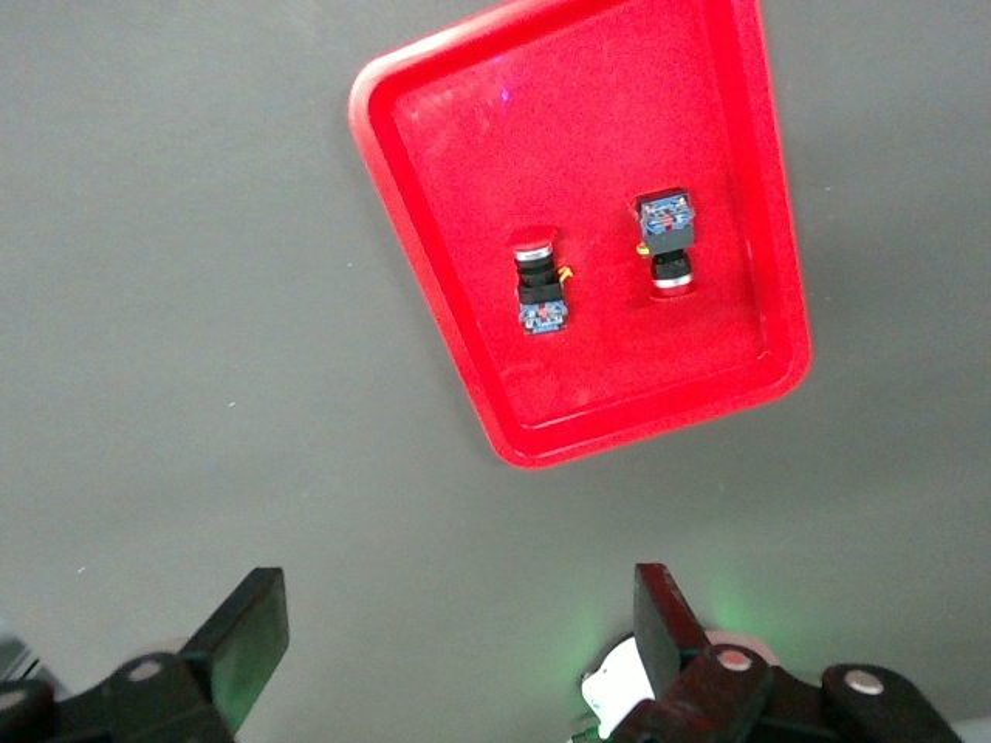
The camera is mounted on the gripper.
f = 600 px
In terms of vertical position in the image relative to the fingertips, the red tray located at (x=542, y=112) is further up.
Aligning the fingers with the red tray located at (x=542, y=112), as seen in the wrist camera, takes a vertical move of 22 cm up.
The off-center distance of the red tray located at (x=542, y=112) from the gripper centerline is 4 cm to the right.
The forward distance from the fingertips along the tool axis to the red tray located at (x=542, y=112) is 27 cm.
